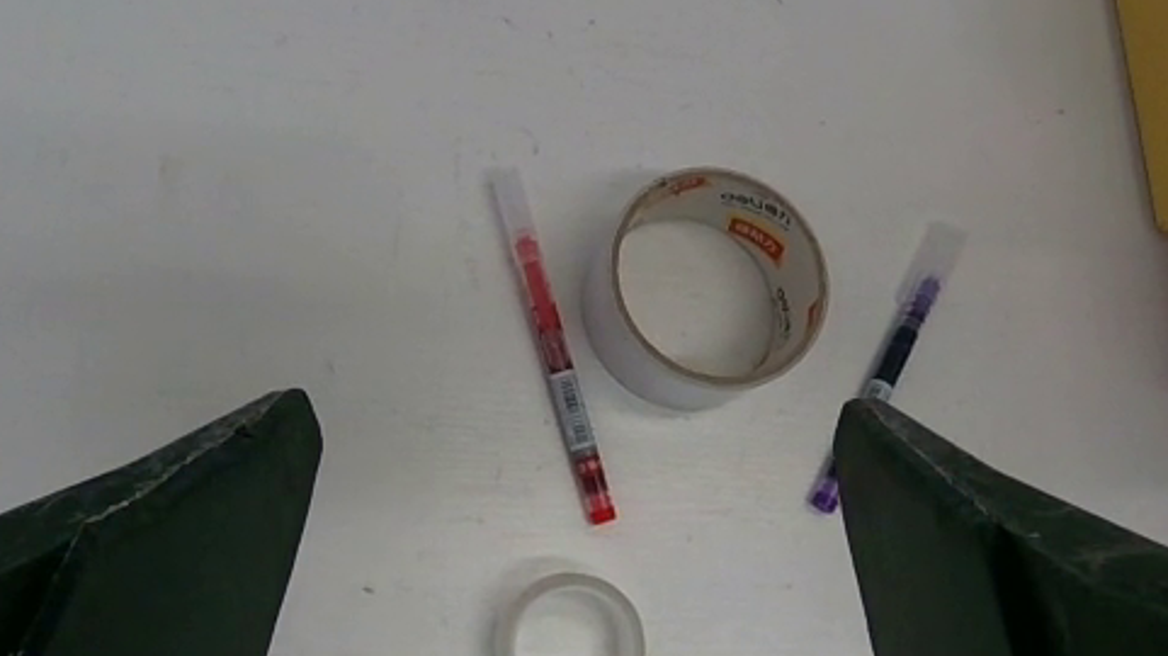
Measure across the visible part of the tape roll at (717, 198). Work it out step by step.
Actual span ≈ 9.2 cm
Edges: (591, 341), (810, 232)
Apparent span = √((810 − 591)² + (341 − 232)²) = 245 px
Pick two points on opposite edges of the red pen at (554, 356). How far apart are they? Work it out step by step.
Actual span ≈ 14.2 cm
Edges: (502, 172), (603, 524)
Apparent span = √((603 − 502)² + (524 − 172)²) = 366 px
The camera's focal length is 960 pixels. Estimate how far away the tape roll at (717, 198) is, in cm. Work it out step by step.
Distance = focal length × actual span ÷ apparent span = 960 × 9.2 ÷ 245 = 36.0 cm
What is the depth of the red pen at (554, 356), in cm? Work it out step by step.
Distance = focal length × actual span ÷ apparent span = 960 × 14.2 ÷ 366 = 37.2 cm
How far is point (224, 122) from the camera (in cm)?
36.7
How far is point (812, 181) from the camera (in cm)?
41.6
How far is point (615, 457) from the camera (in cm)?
36.4
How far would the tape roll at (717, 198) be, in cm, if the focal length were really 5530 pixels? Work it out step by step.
Distance = focal length × actual span ÷ apparent span = 5530 × 9.2 ÷ 245 = 207.7 cm
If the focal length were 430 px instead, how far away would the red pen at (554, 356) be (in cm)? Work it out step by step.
Distance = focal length × actual span ÷ apparent span = 430 × 14.2 ÷ 366 = 16.7 cm
